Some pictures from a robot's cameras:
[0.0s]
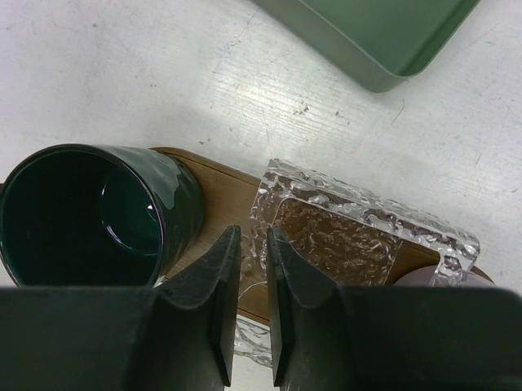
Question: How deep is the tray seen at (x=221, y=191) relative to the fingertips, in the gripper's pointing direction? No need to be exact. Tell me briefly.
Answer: 0.07 meters.

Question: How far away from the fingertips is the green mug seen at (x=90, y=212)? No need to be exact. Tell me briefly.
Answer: That's about 0.13 meters.

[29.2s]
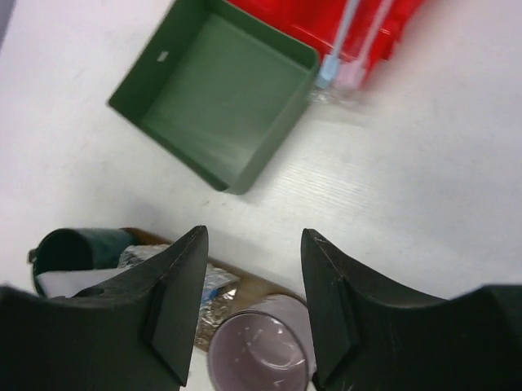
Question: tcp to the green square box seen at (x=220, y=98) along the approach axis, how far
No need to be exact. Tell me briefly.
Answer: About 0.29 meters along the axis.

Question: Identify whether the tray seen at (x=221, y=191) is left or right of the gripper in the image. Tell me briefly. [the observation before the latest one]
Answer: Left, I think.

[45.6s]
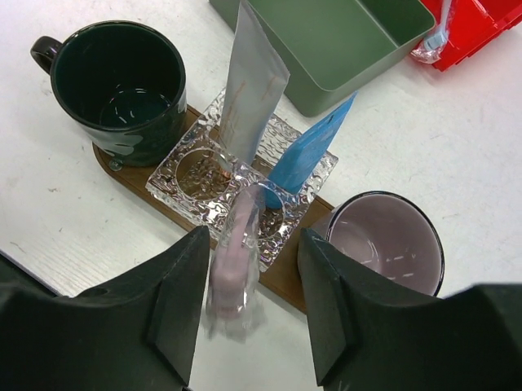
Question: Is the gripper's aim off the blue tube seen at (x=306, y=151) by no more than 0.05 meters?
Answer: Yep

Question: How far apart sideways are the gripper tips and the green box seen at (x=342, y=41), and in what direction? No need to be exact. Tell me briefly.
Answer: 0.11 meters to the right.

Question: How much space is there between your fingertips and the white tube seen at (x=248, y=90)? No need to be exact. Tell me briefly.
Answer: 0.08 meters.

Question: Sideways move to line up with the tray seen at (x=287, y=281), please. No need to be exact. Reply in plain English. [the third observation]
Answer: Roughly 0.03 meters to the right for the tray seen at (x=287, y=281).

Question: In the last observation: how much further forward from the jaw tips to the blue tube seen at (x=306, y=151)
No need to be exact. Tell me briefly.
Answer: About 0.05 meters, forward only.

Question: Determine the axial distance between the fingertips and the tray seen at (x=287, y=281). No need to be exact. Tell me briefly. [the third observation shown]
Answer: Around 0.04 meters to go.

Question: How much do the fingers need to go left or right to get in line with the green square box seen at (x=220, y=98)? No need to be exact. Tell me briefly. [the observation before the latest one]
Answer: Just about 0.05 meters to the left.

